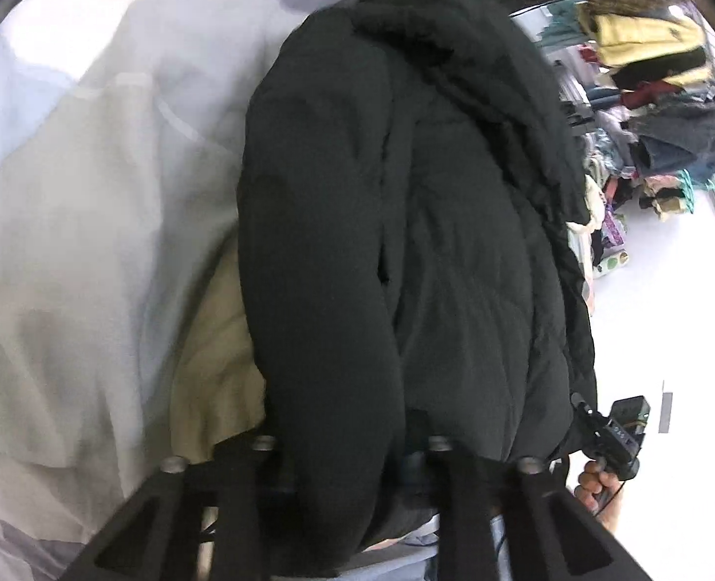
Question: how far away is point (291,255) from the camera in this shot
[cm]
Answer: 8.8 centimeters

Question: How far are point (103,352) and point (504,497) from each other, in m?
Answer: 0.143 meters

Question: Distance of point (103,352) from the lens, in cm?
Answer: 8.3 centimeters

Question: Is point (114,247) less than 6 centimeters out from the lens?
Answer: No

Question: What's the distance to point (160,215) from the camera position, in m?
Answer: 0.102 meters

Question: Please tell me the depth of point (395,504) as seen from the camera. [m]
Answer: 0.078 meters

